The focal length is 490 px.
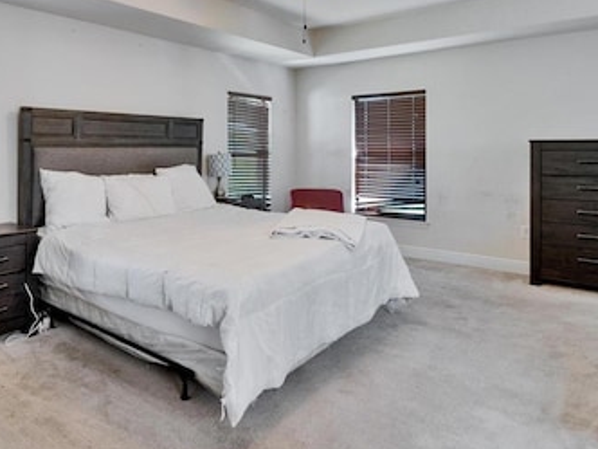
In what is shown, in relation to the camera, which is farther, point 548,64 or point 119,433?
point 548,64

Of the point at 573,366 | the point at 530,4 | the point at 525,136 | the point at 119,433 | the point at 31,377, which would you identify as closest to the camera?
the point at 119,433

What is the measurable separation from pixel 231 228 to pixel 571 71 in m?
3.91

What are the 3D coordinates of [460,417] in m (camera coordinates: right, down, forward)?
(0.76, 0.94, 2.83)

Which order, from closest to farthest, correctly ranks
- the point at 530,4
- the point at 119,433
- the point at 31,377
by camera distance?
the point at 119,433 → the point at 31,377 → the point at 530,4

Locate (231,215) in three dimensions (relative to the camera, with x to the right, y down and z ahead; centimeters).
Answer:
(-64, -9, 449)

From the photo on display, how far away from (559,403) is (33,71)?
13.7ft

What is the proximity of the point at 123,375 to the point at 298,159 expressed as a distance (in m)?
4.83

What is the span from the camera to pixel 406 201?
658cm

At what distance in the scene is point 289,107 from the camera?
23.0 feet

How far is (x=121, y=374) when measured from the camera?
2.94m

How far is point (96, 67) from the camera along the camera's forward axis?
4.19 meters

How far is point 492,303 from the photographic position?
4.78 m

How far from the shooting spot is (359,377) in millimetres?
3180

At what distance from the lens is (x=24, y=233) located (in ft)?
10.8

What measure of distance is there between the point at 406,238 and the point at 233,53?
124 inches

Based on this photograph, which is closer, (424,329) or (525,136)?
(424,329)

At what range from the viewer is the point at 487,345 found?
3827 mm

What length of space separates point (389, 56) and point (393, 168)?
4.58 ft

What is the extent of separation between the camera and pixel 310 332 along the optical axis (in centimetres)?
300

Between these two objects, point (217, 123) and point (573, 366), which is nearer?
point (573, 366)

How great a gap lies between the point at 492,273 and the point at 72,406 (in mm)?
4630

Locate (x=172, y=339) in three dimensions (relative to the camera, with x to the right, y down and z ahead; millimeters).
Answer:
(-702, 616, 2678)
